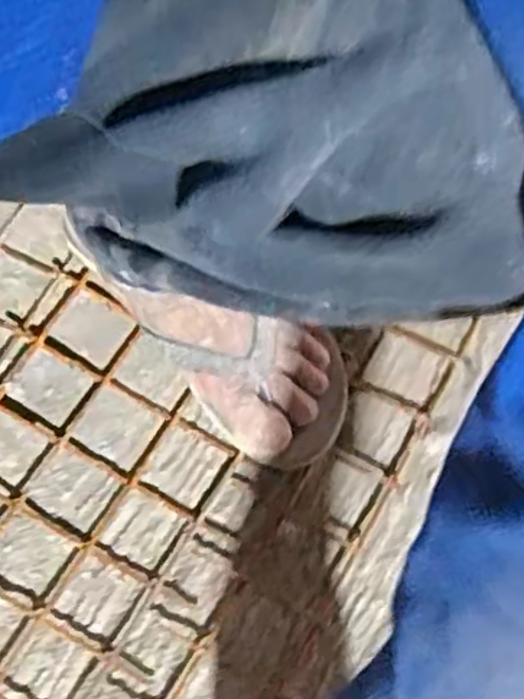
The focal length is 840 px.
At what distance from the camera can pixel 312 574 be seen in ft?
1.828

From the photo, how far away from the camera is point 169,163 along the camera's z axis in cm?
28.6

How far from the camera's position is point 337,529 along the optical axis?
573mm

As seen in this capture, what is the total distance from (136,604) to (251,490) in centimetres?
11.1

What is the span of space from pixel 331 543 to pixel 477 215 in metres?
0.378

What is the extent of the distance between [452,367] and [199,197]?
0.414 meters

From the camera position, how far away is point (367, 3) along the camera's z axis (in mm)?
216

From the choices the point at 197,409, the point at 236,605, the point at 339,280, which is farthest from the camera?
the point at 197,409

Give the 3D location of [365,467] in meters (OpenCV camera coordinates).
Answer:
(0.071, 0.083, 0.589)

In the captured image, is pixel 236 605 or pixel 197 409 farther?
pixel 197 409

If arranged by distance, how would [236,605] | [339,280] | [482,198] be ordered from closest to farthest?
[482,198] → [339,280] → [236,605]

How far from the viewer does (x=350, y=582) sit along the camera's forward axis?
55.7 cm

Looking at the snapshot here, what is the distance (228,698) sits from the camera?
50.7cm

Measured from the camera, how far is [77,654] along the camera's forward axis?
0.508 metres

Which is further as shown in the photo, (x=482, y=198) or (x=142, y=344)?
(x=142, y=344)

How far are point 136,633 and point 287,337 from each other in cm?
22.3

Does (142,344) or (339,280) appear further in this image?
(142,344)

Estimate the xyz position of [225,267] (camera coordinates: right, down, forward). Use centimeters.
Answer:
(-1.5, -3.0, 34.1)

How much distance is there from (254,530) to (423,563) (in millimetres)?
267

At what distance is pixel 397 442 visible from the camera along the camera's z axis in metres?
0.608

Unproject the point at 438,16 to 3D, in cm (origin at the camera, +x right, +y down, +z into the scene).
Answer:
(3.7, -6.9, 20.3)

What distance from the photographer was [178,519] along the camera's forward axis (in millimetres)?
562

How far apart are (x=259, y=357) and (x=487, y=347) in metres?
0.179
